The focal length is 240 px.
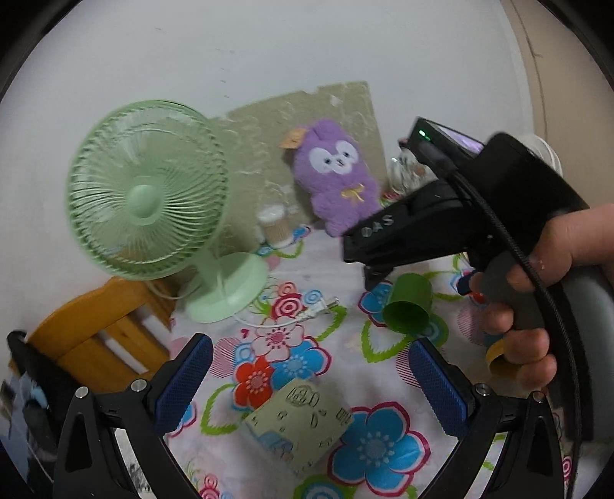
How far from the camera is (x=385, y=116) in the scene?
1.483ft

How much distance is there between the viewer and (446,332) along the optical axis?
217mm

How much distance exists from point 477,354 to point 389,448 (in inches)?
4.95

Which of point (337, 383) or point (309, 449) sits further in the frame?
point (337, 383)

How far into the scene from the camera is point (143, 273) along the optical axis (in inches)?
9.41

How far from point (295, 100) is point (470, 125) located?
602 mm

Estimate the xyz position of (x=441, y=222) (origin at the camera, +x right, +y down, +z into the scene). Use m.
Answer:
(0.066, -0.022, 0.102)

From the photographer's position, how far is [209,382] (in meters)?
0.25

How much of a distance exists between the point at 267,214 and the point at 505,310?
409 millimetres

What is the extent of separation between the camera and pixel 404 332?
0.774ft

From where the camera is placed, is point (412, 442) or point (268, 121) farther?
point (268, 121)

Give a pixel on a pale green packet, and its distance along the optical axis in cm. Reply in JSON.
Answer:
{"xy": [299, 426], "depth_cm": 13.5}

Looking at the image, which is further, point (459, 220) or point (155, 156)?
point (155, 156)

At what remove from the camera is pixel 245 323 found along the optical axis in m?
0.32

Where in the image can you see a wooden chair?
[96, 326]

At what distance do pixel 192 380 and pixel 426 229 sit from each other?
0.13 meters

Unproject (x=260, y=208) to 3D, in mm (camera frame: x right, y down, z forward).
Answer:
(-98, -121, 463)

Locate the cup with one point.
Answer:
(408,303)

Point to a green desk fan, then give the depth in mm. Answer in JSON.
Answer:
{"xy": [150, 191], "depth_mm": 190}

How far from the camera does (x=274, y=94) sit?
14.15 inches

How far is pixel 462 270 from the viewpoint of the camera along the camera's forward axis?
0.28 metres
